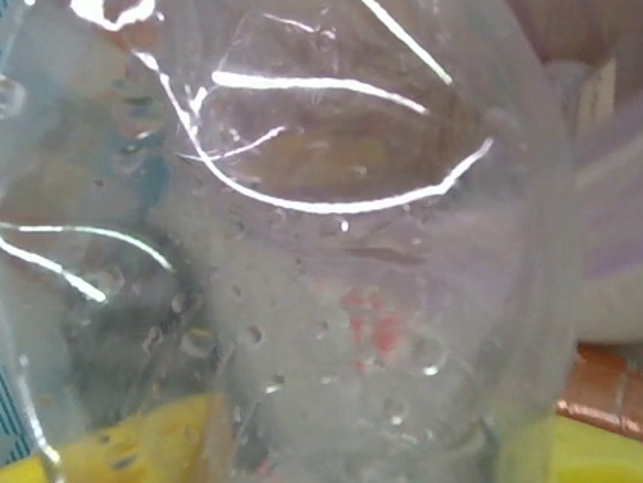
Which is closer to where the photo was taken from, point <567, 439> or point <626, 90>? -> point <567, 439>
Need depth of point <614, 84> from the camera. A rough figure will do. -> 36cm
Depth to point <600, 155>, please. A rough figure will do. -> 17cm
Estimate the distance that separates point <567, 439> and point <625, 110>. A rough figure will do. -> 12cm
